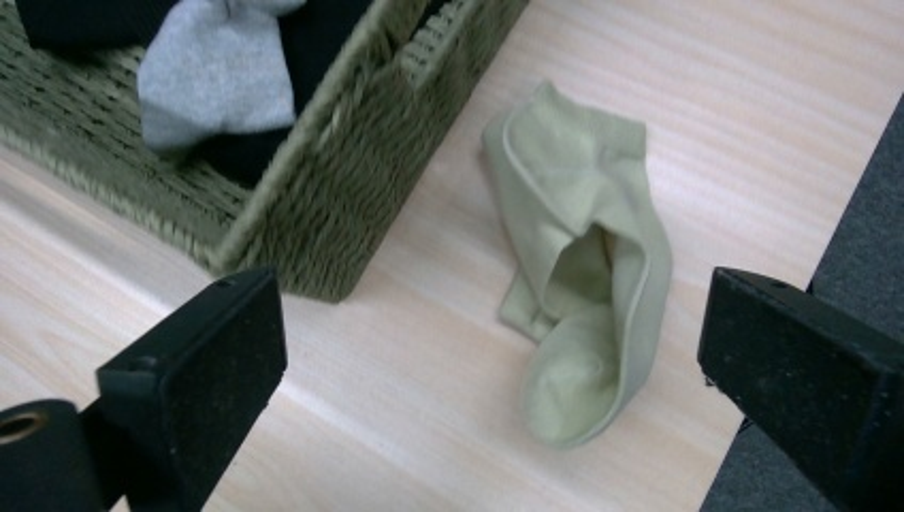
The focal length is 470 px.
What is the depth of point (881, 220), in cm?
82.7
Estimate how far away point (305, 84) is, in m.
0.25
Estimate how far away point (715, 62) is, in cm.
24.2
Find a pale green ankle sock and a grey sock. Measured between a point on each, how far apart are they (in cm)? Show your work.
Pale green ankle sock: pixel (585, 299), depth ≈ 22.8 cm
Grey sock: pixel (214, 84), depth ≈ 23.3 cm
Gap across the image ≈ 21.5 cm
Depth gap = 23.3 − 22.8 = 0.5 cm
Distance = √(gap across the image² + depth gap²) = √(21.5² + 0.5²) = 21.5 cm
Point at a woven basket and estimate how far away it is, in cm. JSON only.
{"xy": [305, 225], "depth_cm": 15.9}
